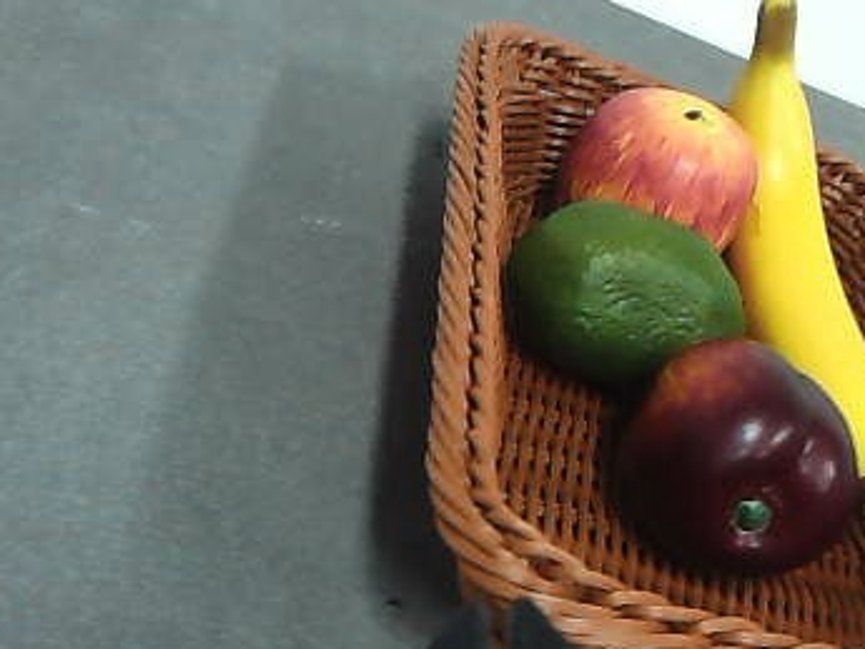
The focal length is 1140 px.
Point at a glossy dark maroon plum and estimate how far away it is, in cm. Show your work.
Position in the image: (738, 459)
Edge pixels: (656, 380), (813, 556)
Size in the image = sqrt((813 - 656)^2 + (556 - 380)^2) = 236 px
Real size: about 6.3 cm
Distance = focal length * real size / size in the image = 1140 * 6.3 / 236 = 30.4 cm
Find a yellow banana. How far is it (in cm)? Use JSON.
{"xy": [801, 261], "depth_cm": 41.1}
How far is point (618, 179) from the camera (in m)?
0.390
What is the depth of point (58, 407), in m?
0.291
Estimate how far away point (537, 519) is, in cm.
31.5
